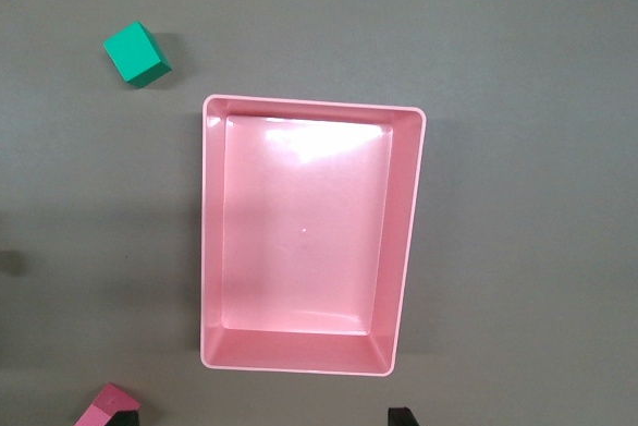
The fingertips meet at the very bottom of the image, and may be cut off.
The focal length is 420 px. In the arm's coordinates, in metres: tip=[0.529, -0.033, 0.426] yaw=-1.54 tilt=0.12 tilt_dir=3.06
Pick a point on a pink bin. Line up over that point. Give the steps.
Pink bin: pixel (403, 247)
Spot straight below the gripper: (285, 230)
Gap right in the image ≈ 0.142 m
Gap up in the image ≈ -0.008 m
Image right, in the arm's axes = (cos(yaw), sin(yaw)) = (cos(-1.54), sin(-1.54)) = (0.031, -1.000)
Image up, in the arm's axes = (-sin(yaw), cos(yaw)) = (1.000, 0.031)
Move = gap right × image right + gap up × image up = 0.142 × (0.031, -1.000) + (-0.008) × (1.000, 0.031) = (-0.004, -0.142) m
Target = tip + move = (0.529, -0.033) + (-0.004, -0.142) = (0.525, -0.175) m
Distance to move = √((-0.004)² + (-0.142)²) = 0.142 m
Lined up before moving (within 0.02 m)? 0.142 ≥ 0.02, so no
